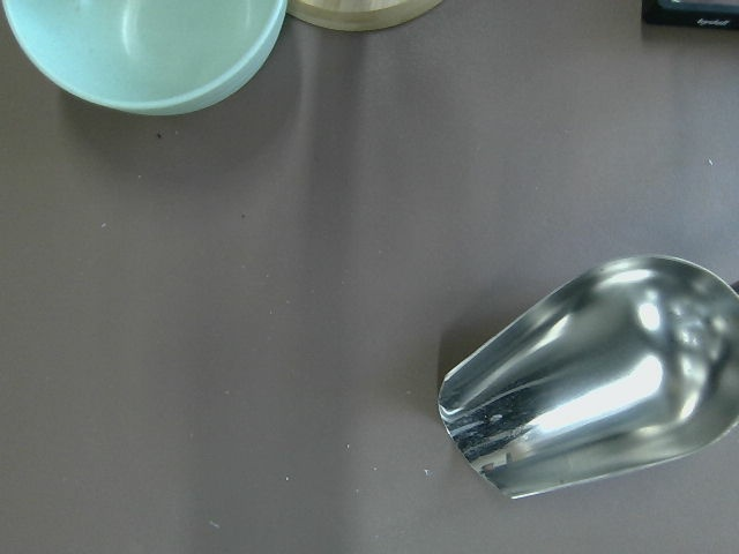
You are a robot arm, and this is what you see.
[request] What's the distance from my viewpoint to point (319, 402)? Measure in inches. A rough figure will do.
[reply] It's 11 inches away.
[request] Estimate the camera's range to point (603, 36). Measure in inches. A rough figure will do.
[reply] 11 inches, roughly.
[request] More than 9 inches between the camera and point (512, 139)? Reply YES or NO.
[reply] YES.
